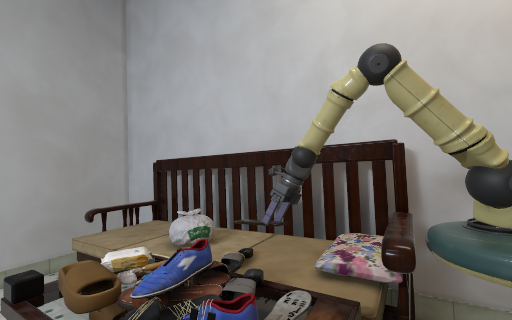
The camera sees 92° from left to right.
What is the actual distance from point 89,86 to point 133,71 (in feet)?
1.44

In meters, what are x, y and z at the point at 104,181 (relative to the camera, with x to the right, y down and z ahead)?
(-1.440, 0.204, 2.341)

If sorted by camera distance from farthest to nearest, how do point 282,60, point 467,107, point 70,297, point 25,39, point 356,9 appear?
1. point 25,39
2. point 282,60
3. point 356,9
4. point 467,107
5. point 70,297

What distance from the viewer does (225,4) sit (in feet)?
6.20

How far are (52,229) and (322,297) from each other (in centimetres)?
226.6

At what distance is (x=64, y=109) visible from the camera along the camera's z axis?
2.10m

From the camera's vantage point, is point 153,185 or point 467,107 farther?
point 153,185

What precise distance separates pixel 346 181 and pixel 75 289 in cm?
125.8

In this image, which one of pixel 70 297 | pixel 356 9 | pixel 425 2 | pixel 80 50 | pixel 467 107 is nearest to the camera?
pixel 70 297

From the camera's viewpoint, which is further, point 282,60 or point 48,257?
point 48,257

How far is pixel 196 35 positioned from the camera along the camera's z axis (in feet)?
6.72

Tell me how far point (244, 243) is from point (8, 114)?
1982 millimetres

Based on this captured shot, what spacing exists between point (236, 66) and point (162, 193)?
1.20 m

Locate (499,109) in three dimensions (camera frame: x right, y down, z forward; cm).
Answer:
(105.3, -21.8, 106.5)

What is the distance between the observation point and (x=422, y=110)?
570mm

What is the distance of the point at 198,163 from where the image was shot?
184.7cm

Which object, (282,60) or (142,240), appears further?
(282,60)

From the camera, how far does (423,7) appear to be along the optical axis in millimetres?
1216

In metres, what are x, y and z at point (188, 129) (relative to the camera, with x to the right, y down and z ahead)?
(-0.571, -0.258, 2.084)

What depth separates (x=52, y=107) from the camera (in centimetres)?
203.0

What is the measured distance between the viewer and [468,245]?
483 mm

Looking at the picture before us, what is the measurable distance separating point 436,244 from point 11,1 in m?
2.94

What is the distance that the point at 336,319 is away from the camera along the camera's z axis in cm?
54.5
